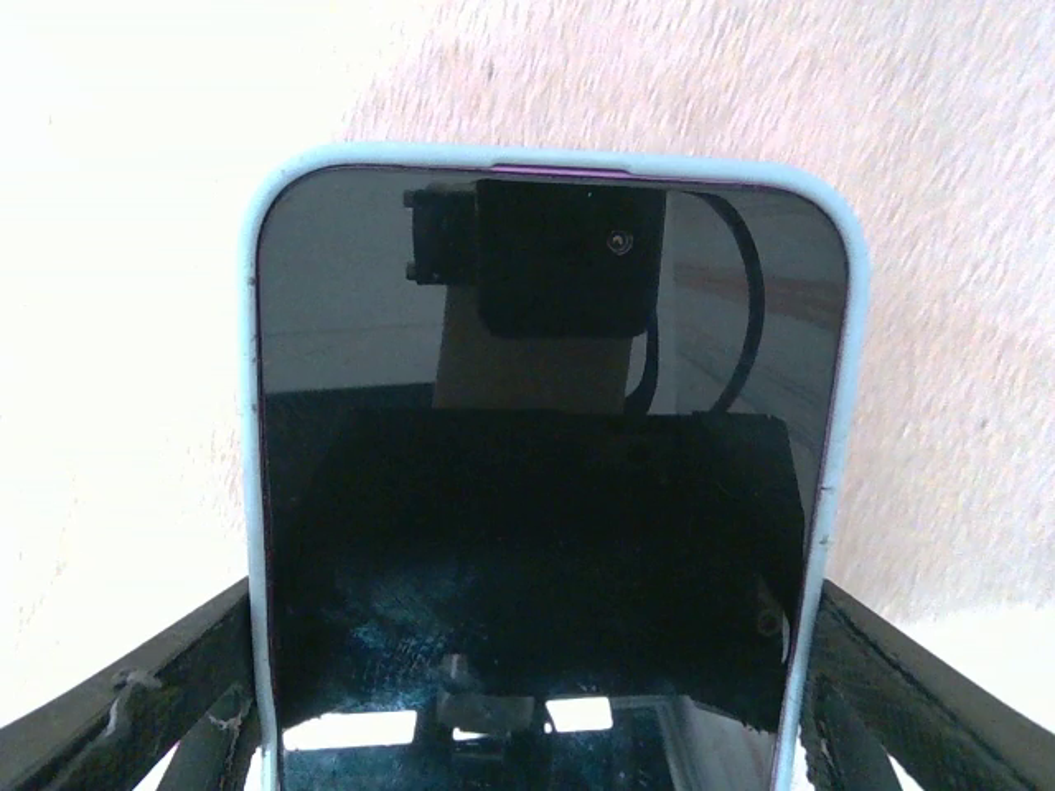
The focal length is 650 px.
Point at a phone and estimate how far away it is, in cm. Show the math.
Pixel: (548, 386)
Opposite edges: (246, 468), (841, 468)
Apparent size = 841 - 246 = 595 px
Real size: about 7.3 cm
Distance = focal length * real size / apparent size = 650 * 7.3 / 595 = 8.0 cm
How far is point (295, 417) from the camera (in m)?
0.076
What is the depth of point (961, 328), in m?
0.087
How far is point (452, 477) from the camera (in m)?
0.078
